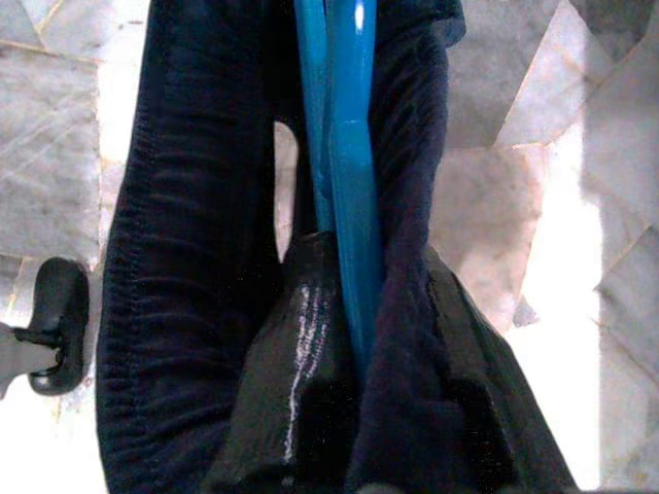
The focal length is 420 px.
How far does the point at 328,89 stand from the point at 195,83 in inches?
2.78

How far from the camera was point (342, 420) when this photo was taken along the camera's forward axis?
61 millimetres

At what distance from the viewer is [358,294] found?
0.07 m

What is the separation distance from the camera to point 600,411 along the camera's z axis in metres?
0.75

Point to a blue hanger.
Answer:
(344, 153)

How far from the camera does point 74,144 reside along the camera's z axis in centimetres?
63.7

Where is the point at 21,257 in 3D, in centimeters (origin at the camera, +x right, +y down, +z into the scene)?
(-45.5, 2.0, 61.4)

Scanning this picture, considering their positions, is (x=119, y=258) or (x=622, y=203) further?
(x=622, y=203)

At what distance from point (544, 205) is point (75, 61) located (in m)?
0.82

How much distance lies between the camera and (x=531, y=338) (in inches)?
29.07

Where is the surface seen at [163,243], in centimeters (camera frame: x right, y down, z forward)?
(-4.6, 0.0, 11.5)

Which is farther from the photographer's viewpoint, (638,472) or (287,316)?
(638,472)

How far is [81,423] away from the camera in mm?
606

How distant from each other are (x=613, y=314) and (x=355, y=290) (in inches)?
34.59

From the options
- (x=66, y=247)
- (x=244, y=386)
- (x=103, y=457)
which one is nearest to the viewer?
(x=244, y=386)

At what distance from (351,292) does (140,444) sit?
6.3cm

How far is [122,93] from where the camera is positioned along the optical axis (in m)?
0.65

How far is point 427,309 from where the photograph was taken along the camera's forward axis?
0.218 feet
